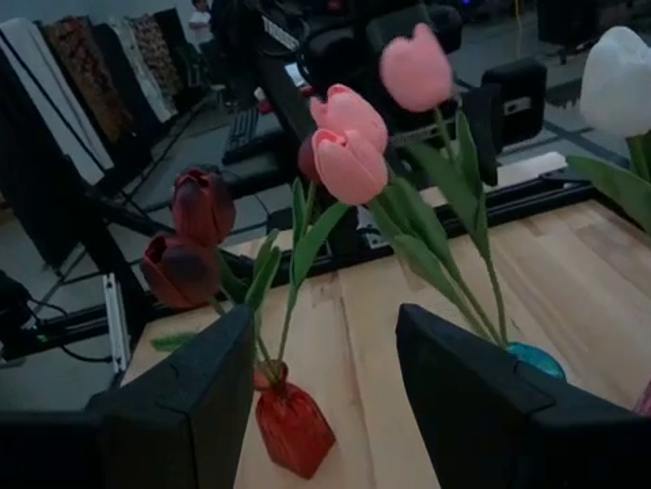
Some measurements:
### Find the depth of pixel (x=341, y=459).
(1) 33.7 inches (2) 70.0 inches (3) 16.3 inches (4) 7.8 inches
3

### From where this photo was taken, how far away is pixel (x=4, y=101)?
(1) 6.1 inches (2) 20.6 inches (3) 9.1 inches (4) 13.7 inches
2

### Estimate the distance that separates pixel (x=240, y=38) and pixel (x=228, y=348).
(1) 6.6 inches (2) 22.7 inches (3) 42.1 inches (4) 12.2 inches
2

### what's the real distance pixel (x=87, y=340) to pixel (x=235, y=311)
(1) 42.0 inches (2) 30.0 inches (3) 82.4 inches (4) 58.8 inches
2

### Can you tell how far pixel (x=240, y=38) is from the camera?
(1) 37.6 inches (2) 22.2 inches (3) 107.4 inches (4) 63.5 inches
2

### Pixel (x=228, y=348) or pixel (x=87, y=340): which one is nearer the camera?
(1) pixel (x=87, y=340) (2) pixel (x=228, y=348)
2

### What's the camera depth reading for pixel (x=235, y=311)?
(1) 12.7 inches (2) 2.0 inches (3) 3.7 inches (4) 6.9 inches
3

### Is pixel (x=564, y=144) in excess of 76 inches from the lens?
(1) No (2) Yes
2

